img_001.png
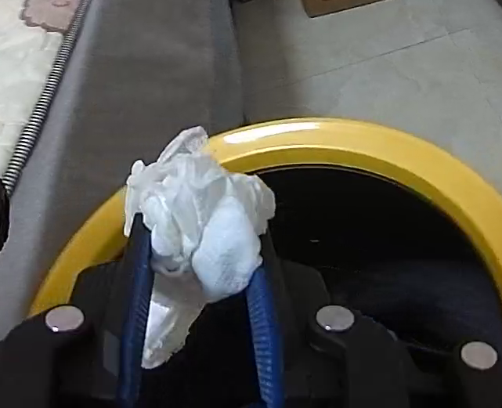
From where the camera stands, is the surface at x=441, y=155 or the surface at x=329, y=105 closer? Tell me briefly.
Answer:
The surface at x=441, y=155 is the nearer one.
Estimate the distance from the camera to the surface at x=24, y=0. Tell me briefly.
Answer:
Roughly 20.1 inches from the viewpoint.
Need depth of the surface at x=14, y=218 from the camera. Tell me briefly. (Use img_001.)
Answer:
It's roughly 12.6 inches from the lens.
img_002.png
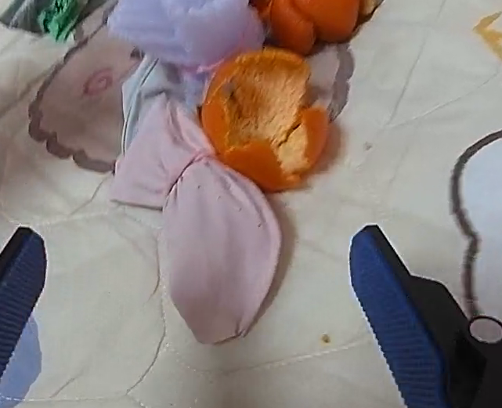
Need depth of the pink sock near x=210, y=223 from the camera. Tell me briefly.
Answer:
Around 7.4 inches.
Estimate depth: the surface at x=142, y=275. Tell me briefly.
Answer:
I'd estimate 8.2 inches.
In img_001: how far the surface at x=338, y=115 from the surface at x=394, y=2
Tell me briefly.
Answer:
It comes to 15.9 inches.
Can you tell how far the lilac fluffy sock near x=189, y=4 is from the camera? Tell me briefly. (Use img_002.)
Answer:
It's about 7.7 inches away.
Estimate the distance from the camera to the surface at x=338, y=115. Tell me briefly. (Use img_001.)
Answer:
It's roughly 39.7 inches from the lens.
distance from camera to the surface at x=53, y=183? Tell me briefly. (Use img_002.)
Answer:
It's roughly 9.9 inches from the lens.
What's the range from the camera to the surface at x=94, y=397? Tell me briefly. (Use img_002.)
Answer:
I'd estimate 7.1 inches.
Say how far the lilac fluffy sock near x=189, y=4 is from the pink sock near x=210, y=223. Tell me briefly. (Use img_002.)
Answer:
Approximately 3.8 inches.
